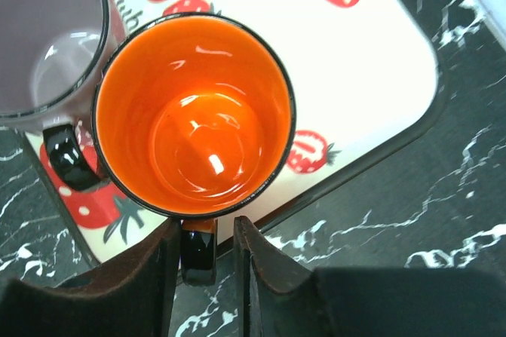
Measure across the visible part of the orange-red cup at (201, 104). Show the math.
Real size ~ 7.7 cm
Endpoints: (141, 205), (247, 28)
Size in pixels = sqrt((247 - 141)**2 + (205 - 28)**2) = 206 px
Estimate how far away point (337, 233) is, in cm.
22.1
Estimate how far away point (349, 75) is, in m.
0.221
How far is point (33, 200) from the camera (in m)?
0.228
